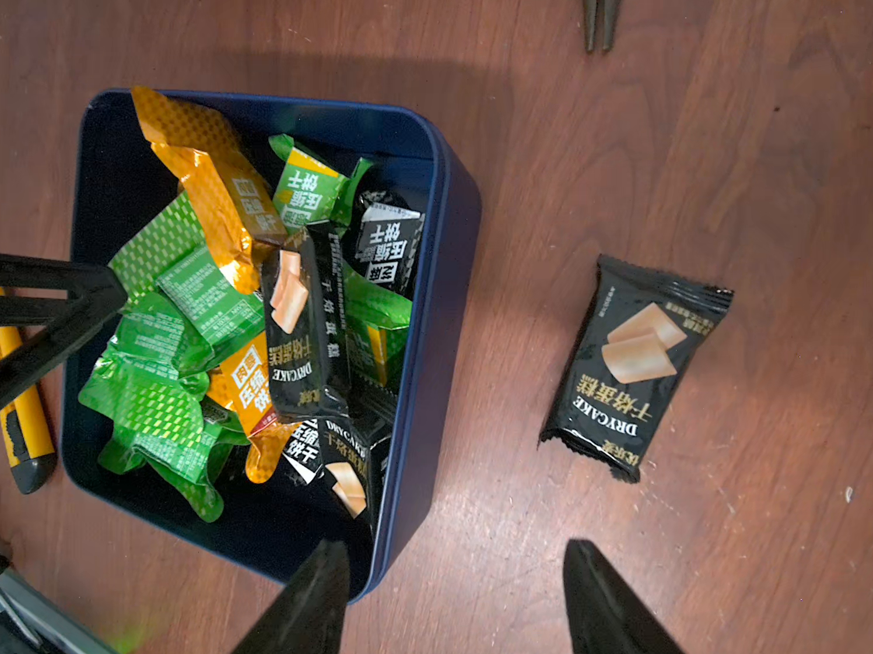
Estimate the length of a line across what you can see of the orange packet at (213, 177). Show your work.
Physical size: about 3.2 cm
Edges: (188, 192), (247, 159)
Size in pixels = sqrt((247 - 188)^2 + (192 - 159)^2) = 68 px
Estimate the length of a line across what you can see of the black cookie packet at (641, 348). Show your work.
Physical size: about 8.1 cm
Edges: (604, 462), (667, 272)
Size in pixels = sqrt((667 - 604)^2 + (462 - 272)^2) = 200 px
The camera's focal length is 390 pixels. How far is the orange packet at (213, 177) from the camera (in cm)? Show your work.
Distance from the camera = focal length * physical size / size in pixels = 390 * 3.2 / 68 = 18.4 cm
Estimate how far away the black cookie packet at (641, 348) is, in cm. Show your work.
Distance from the camera = focal length * physical size / size in pixels = 390 * 8.1 / 200 = 15.8 cm
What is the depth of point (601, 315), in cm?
16.8
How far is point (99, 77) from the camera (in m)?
0.259
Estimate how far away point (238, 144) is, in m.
0.195
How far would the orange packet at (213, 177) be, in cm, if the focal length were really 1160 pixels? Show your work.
Distance from the camera = focal length * physical size / size in pixels = 1160 * 3.2 / 68 = 54.6 cm
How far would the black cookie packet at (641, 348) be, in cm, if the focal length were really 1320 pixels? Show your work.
Distance from the camera = focal length * physical size / size in pixels = 1320 * 8.1 / 200 = 53.5 cm
